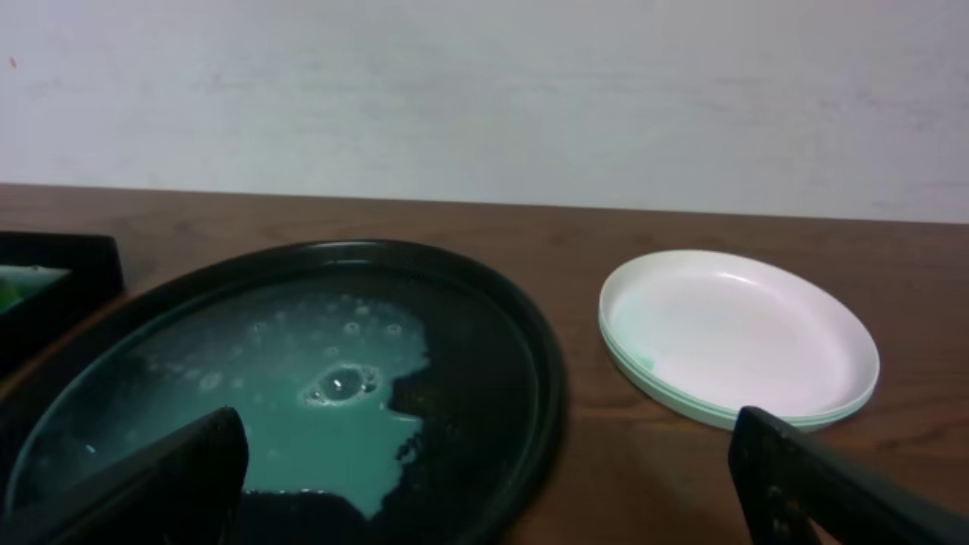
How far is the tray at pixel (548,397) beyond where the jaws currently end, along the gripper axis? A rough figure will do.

The tray at pixel (548,397): 19 cm.

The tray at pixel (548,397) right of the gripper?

Yes.

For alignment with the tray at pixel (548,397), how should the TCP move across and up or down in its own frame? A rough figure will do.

Move the gripper 4 cm right and 14 cm down.

